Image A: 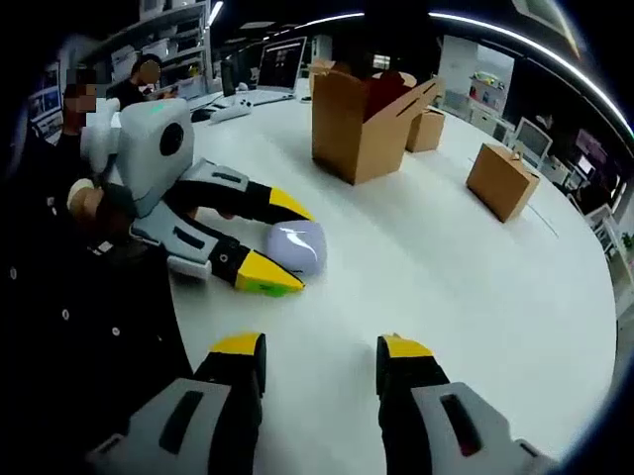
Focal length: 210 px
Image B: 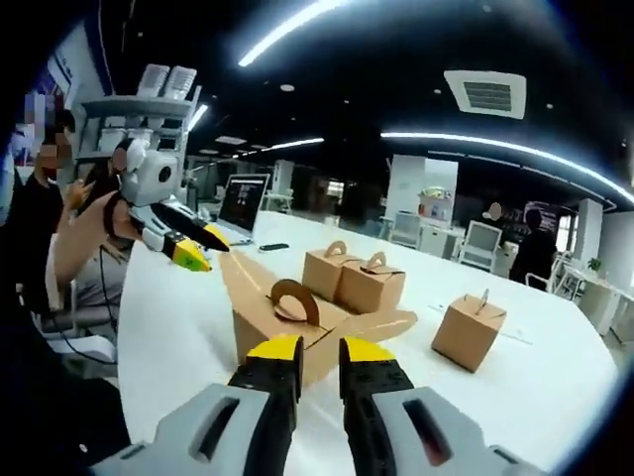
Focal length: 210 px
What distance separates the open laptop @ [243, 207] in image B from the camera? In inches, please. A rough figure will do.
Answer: 32 in
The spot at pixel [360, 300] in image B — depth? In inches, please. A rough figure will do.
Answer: 15 in
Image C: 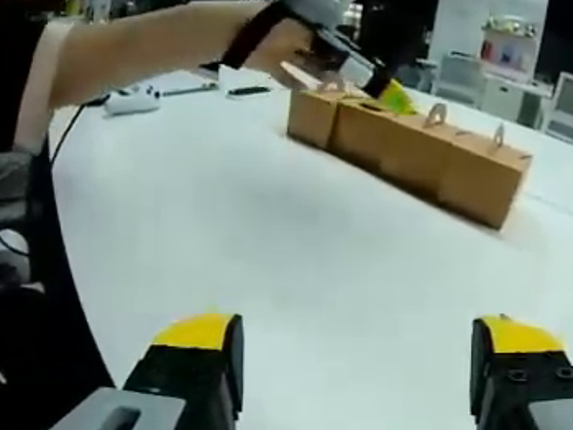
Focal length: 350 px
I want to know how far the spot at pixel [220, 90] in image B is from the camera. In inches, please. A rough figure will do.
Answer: 102 in
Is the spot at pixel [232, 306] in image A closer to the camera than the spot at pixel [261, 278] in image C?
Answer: yes
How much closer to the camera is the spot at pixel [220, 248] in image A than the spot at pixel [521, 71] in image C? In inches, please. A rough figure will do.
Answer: 111 in
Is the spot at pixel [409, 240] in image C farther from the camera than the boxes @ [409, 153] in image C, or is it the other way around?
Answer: the boxes @ [409, 153] in image C
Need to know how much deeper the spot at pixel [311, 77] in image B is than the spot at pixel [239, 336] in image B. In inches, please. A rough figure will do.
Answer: 81 in
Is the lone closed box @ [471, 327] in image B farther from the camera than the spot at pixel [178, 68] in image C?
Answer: no
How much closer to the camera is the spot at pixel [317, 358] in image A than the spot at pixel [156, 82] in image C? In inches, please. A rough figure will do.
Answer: 29 in
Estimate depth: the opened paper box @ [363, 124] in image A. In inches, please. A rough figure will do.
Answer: 7 in
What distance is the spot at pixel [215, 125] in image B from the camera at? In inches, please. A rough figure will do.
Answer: 158 in
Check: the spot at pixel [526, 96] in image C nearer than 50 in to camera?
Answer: no
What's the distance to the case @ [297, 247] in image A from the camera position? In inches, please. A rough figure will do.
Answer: 6 in
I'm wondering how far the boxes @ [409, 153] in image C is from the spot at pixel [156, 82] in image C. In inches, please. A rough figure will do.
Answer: 29 in
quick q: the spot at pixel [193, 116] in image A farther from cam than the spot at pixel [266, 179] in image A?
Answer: yes
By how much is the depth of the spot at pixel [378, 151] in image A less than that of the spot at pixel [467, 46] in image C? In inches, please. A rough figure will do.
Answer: 162 in
